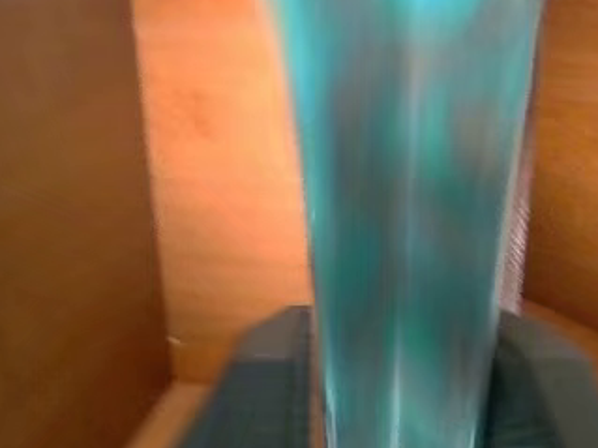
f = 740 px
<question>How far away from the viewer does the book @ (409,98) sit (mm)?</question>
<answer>66 mm</answer>
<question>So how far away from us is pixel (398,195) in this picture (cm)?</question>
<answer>6.9 cm</answer>
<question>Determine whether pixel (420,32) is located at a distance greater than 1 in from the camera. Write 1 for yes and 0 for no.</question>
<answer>1</answer>
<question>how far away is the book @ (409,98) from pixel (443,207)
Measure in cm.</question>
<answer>1.1 cm</answer>
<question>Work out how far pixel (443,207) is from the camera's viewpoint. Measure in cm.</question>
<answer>6.9 cm</answer>
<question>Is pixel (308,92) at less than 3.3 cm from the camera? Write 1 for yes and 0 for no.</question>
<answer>0</answer>
